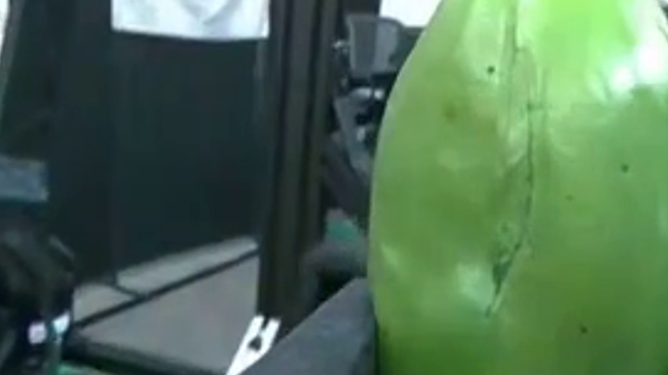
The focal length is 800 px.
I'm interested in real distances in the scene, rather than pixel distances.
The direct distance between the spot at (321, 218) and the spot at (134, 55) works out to 2.89 metres.
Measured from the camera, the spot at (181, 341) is 2.84 metres away.
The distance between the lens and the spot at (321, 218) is 0.54 metres.
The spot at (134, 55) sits 3.28 metres from the camera.
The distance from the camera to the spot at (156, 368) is 0.68 metres.
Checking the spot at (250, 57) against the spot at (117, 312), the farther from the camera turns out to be the spot at (250, 57).
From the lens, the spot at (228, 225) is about 3.89 metres away.
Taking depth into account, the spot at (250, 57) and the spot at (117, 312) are 1.33 metres apart.
